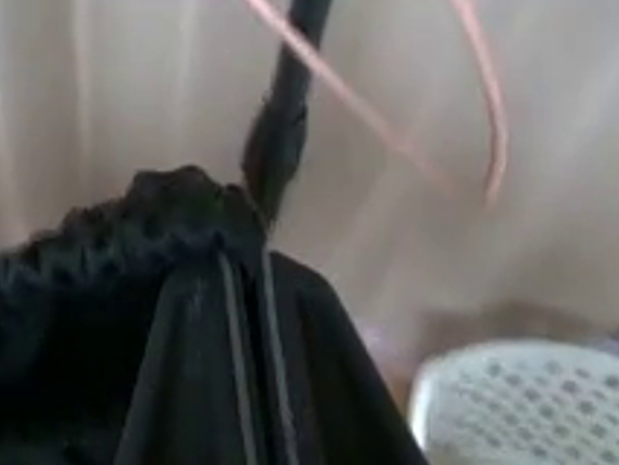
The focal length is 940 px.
So how far away from us is the spot at pixel (527, 443) in this picture? 1.228 m.
ok so the spot at pixel (454, 312) and the spot at pixel (533, 175), which one is further away from the camera in this shot The spot at pixel (454, 312).
Which of the two, the spot at pixel (617, 50) or the spot at pixel (544, 239), is further from the camera? The spot at pixel (544, 239).
What's the camera's distance to the spot at pixel (440, 350)? 1.352 m.
What depth would a depth sensor at the camera report for the spot at pixel (501, 353)? 1.057 m.
